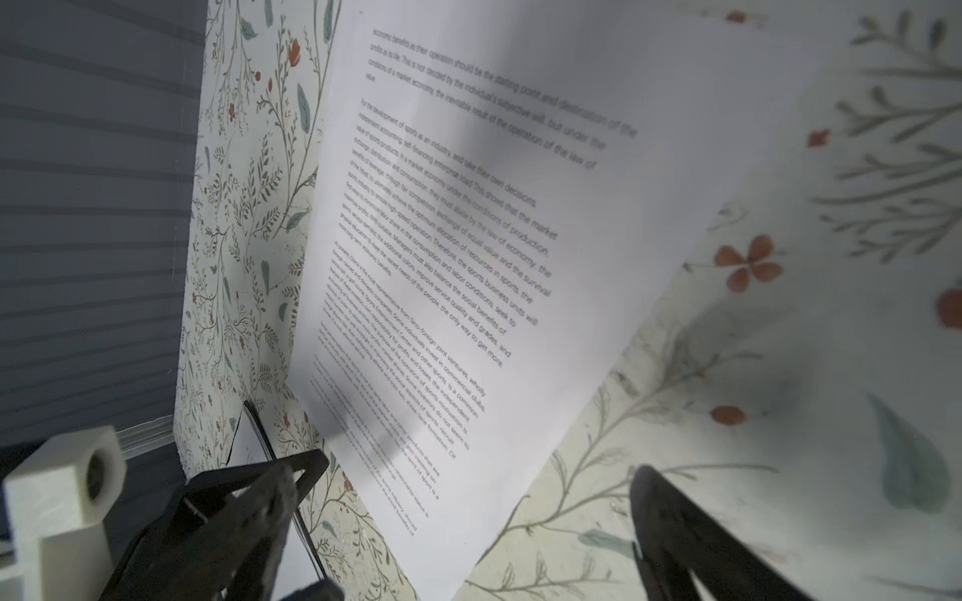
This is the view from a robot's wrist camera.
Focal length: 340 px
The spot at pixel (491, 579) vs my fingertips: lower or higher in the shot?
The spot at pixel (491, 579) is lower in the shot.
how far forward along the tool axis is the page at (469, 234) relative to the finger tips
Something like 3.4 inches.
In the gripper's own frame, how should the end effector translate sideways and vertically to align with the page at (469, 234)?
It's 0.2 inches right and 1.6 inches up in the gripper's frame.
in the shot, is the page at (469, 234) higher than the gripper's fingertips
Yes.
